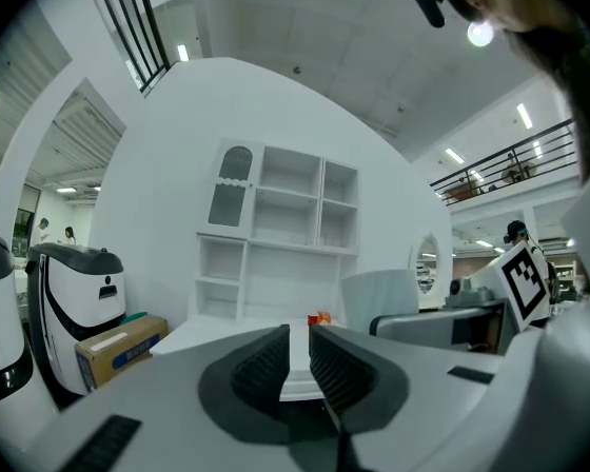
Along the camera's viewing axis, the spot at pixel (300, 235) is 1174 mm out.
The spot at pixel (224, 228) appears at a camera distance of 836 mm.
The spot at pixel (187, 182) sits 1068 mm from the camera.
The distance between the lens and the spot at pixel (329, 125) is 1405 mm.
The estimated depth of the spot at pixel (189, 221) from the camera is 1027 mm.
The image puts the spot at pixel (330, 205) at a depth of 1058 mm.
